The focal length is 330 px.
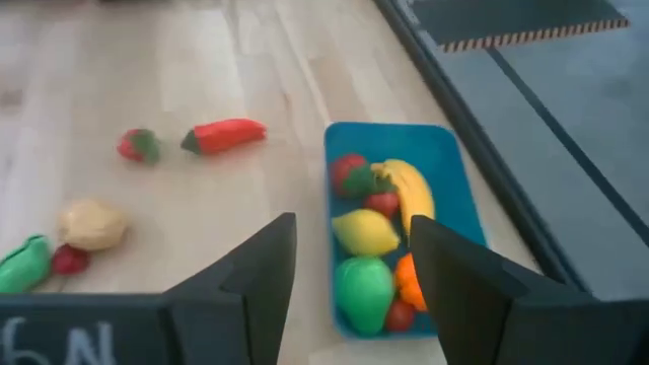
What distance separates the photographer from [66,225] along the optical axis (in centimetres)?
26.8

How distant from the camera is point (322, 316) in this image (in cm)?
28.2

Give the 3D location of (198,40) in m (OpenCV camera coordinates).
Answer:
(-0.170, -0.191, 0.442)

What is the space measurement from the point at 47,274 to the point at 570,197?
71.85 inches

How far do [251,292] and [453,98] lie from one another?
1.343 feet

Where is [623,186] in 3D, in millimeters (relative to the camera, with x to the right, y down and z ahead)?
(1402, 28, 1511)

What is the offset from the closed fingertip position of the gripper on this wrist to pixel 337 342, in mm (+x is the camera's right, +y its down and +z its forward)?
(1, 118, 164)

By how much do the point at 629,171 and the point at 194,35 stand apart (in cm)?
200.1

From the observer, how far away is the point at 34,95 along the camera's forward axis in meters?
0.368

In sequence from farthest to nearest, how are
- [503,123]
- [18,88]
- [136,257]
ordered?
[503,123] > [18,88] > [136,257]

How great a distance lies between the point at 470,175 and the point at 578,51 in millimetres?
2296

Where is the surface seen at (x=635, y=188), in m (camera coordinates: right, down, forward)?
(1.459, 0.038, 1.512)

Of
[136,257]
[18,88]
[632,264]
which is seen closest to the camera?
[136,257]

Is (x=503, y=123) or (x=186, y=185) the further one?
(x=503, y=123)

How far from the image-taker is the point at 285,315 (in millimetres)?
93

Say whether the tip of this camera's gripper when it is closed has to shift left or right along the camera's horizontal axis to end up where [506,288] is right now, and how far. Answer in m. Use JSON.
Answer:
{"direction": "right", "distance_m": 0.024}

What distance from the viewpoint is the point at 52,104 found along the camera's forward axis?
0.364m

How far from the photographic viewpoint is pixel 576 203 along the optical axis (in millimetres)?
1467

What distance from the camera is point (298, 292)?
0.953 feet

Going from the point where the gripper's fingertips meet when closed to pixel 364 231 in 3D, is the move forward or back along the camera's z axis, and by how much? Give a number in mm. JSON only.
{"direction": "forward", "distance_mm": 174}

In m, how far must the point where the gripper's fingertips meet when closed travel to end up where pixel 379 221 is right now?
0.184

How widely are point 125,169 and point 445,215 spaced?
323mm

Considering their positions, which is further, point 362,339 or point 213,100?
point 213,100

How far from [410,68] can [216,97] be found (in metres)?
0.264

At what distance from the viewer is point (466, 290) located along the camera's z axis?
0.232 ft

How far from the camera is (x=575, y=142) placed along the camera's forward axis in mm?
1624

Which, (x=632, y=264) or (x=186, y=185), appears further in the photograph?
(x=632, y=264)
